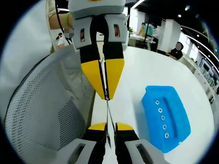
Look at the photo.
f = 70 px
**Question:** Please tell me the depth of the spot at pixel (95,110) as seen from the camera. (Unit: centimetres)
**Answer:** I'd say 17.5 cm.

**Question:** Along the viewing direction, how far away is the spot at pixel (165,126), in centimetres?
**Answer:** About 13.4 cm.

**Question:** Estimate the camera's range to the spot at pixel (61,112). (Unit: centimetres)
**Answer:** 15.9 cm from the camera.

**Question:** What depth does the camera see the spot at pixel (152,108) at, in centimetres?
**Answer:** It's 13.7 cm away.

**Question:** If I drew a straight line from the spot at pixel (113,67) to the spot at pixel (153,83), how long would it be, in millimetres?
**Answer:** Somewhere around 246 mm.

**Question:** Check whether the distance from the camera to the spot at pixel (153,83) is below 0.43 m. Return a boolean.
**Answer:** True

